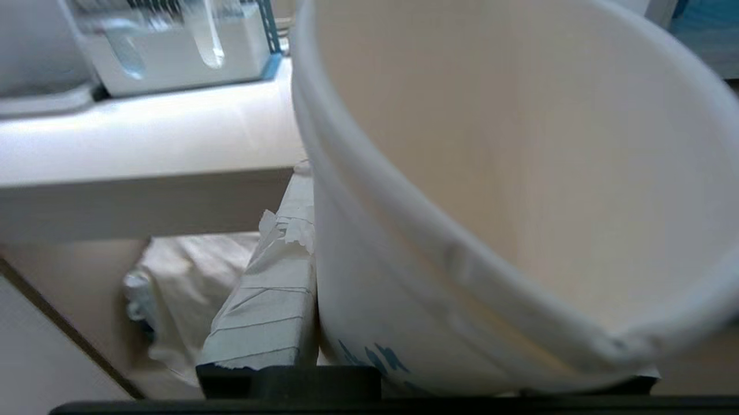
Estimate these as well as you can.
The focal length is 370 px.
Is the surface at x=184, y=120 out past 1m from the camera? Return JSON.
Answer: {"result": false}
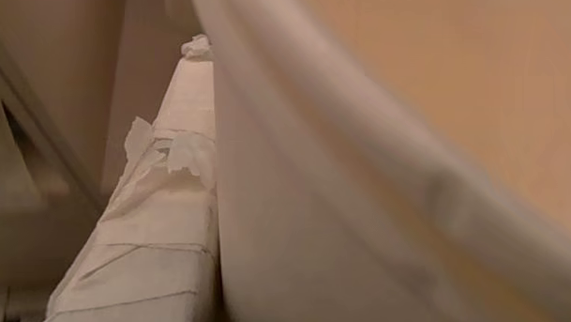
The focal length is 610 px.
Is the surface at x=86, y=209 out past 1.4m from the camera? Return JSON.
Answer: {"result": false}
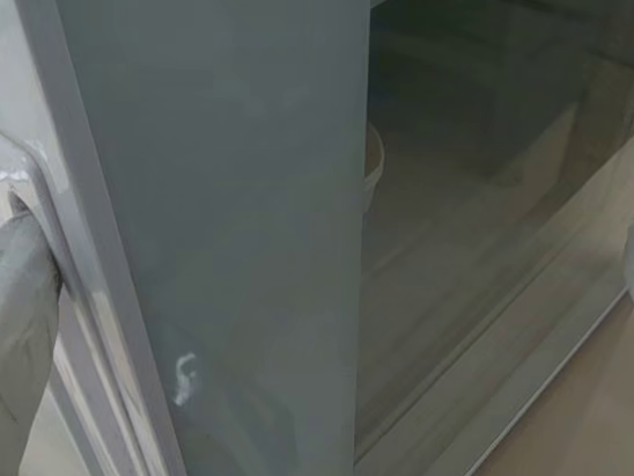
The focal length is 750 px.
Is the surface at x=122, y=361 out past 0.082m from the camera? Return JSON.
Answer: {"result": true}
